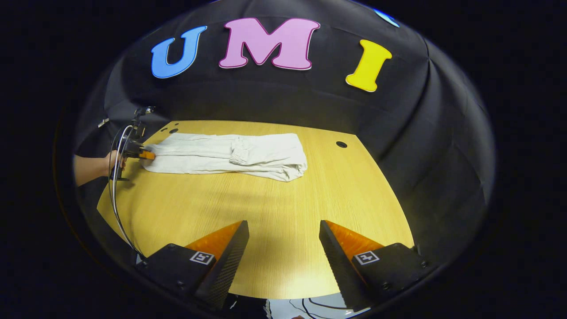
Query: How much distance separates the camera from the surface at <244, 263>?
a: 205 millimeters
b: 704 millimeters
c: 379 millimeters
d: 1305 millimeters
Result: a
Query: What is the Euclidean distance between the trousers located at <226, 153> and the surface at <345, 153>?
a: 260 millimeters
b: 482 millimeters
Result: b
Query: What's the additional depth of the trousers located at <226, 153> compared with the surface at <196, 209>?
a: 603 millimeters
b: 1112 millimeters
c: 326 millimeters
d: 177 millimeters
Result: d
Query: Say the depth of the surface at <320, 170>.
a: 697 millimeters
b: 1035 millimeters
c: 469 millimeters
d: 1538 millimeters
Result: c
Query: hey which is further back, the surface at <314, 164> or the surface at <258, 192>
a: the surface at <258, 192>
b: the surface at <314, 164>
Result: b
